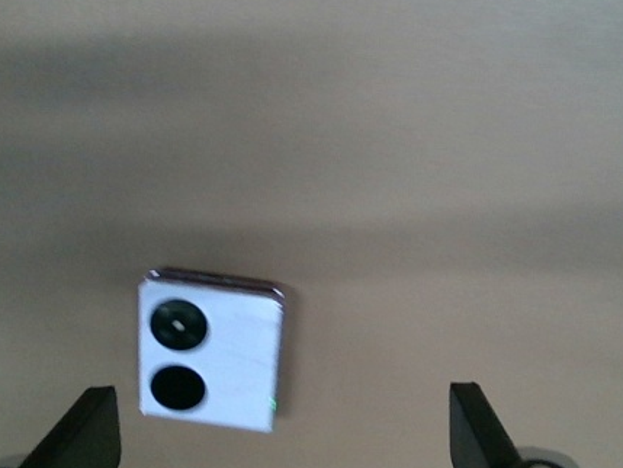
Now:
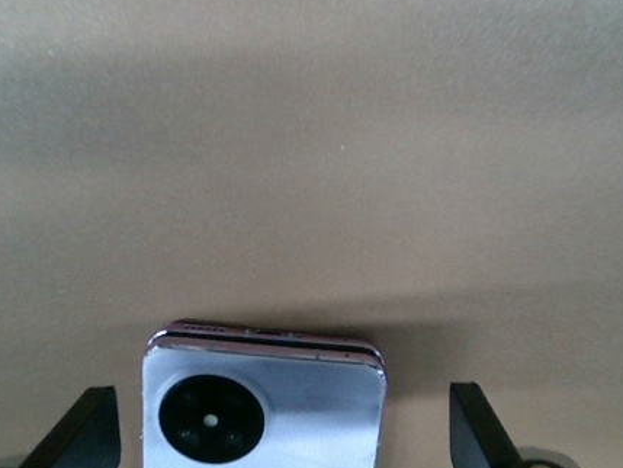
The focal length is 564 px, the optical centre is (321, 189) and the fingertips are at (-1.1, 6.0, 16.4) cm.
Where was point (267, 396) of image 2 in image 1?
[210, 312]
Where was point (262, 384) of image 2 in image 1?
[208, 305]
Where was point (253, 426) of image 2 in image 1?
[202, 330]
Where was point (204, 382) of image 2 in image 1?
[174, 302]
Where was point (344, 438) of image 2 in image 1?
[257, 340]
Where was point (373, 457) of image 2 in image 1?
[275, 355]
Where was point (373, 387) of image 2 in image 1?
[275, 310]
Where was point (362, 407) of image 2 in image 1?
[268, 322]
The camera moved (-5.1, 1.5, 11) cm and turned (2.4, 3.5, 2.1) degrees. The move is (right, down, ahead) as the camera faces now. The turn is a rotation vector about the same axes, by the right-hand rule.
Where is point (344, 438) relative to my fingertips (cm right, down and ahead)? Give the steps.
Same point in image 1: (257, 340)
Lens distortion: small
Without the rotation = (257, 340) rotated by (-2.4, -3.5, -2.1) degrees = (227, 370)
Shift in x = 227 - 344 = -117 px
Pixels from centre = 227 - 321 = -94 px
Depth = (focal length · move right - pixels from centre · move ahead) / shift = (564 · (-5.1) - (-94) · 11) / (-117) = (-2876.4 - (-1034)) / (-117) = -1842.4 / (-117) = 15.7 cm
Right of the camera = (x - centre x) · depth / focal length = (344 - 321) · 15.7 / 564 = 0.6 cm
Down from the camera = (y - centre y) · depth / focal length = (438 - 189) · 15.7 / 564 = 6.9 cm
From the fingertips = (right, down, depth) - fingertips = (0.6, 6.9, 15.7) - (-1.1, 6.0, 16.4) = (1.7, 0.9, -0.7) cm
Would the fingertips close on that exact spot? yes
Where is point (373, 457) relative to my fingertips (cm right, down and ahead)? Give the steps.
Same point in image 1: (275, 355)
Lens distortion: small
Without the rotation = (275, 355) rotated by (-2.4, -3.5, -2.1) degrees = (246, 384)
Shift in x = 246 - 373 = -127 px
Pixels from centre = 246 - 321 = -75 px
Depth = (focal length · move right - pixels from centre · move ahead) / shift = (564 · (-5.1) - (-75) · 11) / (-127) = (-2876.4 - (-825)) / (-127) = -2051.4 / (-127) = 16.2 cm
Right of the camera = (x - centre x) · depth / focal length = (373 - 321) · 16.2 / 564 = 1.5 cm
Down from the camera = (y - centre y) · depth / focal length = (457 - 189) · 16.2 / 564 = 7.7 cm
From the fingertips = (right, down, depth) - fingertips = (1.5, 7.7, 16.2) - (-1.1, 6.0, 16.4) = (2.6, 1.7, -0.2) cm
Would the fingertips close on that exact spot? maybe
